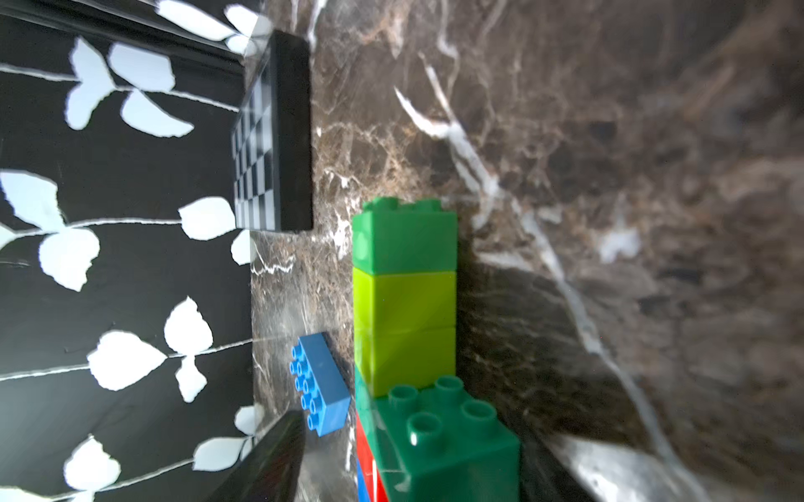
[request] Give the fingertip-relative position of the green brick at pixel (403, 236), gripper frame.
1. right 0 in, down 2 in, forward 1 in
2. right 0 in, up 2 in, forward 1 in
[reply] 2.
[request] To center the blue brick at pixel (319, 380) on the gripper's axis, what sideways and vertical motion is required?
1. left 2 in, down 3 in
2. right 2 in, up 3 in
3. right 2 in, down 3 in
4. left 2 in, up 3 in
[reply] 1.
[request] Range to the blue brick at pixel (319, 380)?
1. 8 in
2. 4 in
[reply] 1.
